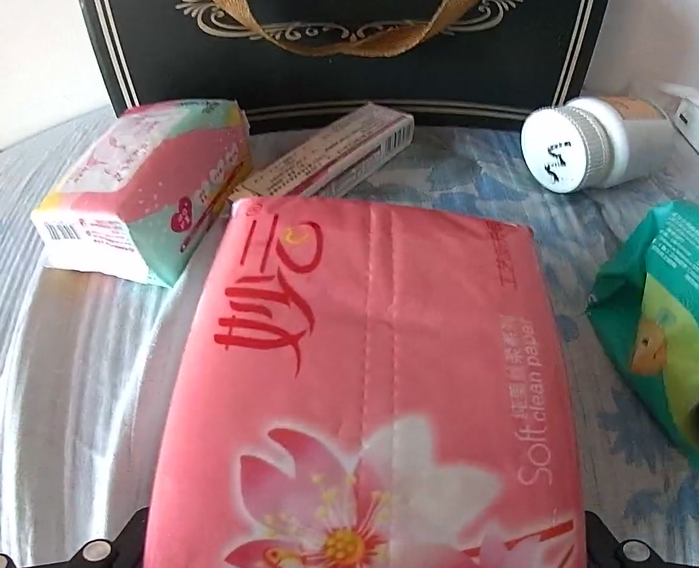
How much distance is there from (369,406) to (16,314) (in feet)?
0.60

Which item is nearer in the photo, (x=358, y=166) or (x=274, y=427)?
(x=274, y=427)

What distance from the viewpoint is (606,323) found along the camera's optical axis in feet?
0.43

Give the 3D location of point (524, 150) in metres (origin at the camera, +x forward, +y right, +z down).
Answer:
(0.186, 0.088, -0.072)

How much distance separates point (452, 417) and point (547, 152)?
158mm

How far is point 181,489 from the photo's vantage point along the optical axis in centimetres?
6.0

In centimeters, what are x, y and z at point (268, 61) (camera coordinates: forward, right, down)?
(18.1, -4.1, -11.6)

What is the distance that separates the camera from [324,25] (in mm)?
167

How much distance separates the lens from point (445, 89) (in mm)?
199

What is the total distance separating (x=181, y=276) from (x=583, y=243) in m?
0.17

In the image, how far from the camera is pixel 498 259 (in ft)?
0.32

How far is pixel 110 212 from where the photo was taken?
122mm

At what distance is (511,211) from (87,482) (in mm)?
205

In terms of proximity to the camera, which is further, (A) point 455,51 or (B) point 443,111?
(B) point 443,111

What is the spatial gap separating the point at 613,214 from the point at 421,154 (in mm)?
107

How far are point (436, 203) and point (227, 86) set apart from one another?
125 mm

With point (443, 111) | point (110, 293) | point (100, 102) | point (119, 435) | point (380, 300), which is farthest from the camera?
point (100, 102)

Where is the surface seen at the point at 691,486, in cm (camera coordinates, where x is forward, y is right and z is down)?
(9.2, 12.6, 6.7)

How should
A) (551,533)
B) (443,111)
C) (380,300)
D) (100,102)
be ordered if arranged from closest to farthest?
1. (551,533)
2. (380,300)
3. (443,111)
4. (100,102)

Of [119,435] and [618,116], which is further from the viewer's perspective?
[618,116]

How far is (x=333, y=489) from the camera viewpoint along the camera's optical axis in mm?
62

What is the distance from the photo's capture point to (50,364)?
0.422 feet

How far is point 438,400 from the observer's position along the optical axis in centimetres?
7.3
